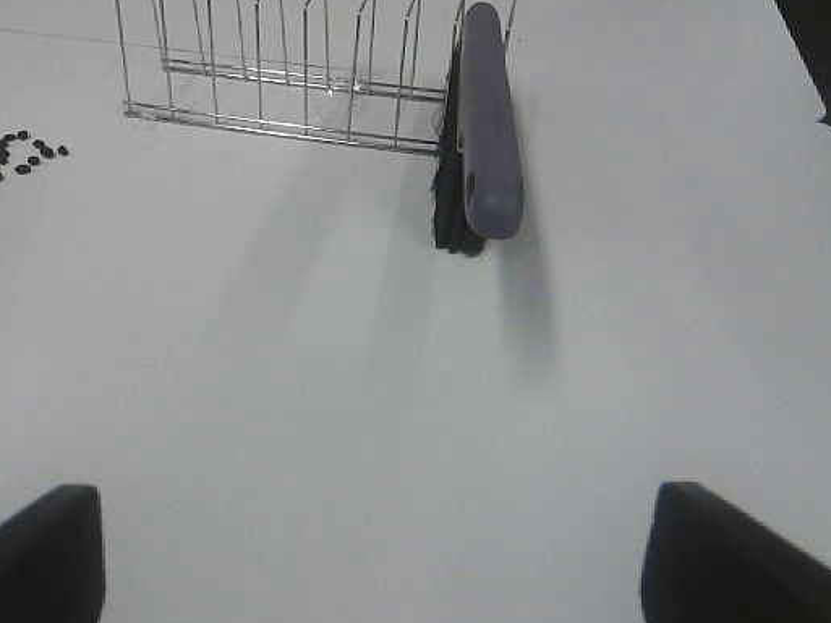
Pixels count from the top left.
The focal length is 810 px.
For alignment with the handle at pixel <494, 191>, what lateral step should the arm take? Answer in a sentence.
For the fingers to line up with the handle at pixel <494, 191>, the hand should shift 2.5 in right.

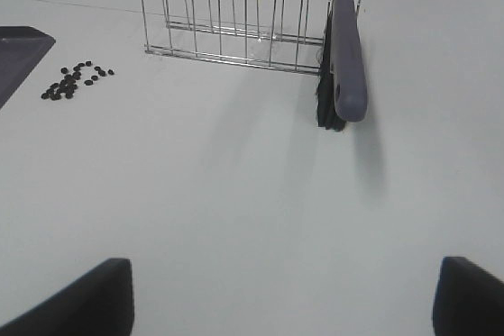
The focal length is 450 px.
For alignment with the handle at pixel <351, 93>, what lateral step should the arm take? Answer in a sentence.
For the fingers to line up with the handle at pixel <351, 93>, the hand should shift 2.5 in right.

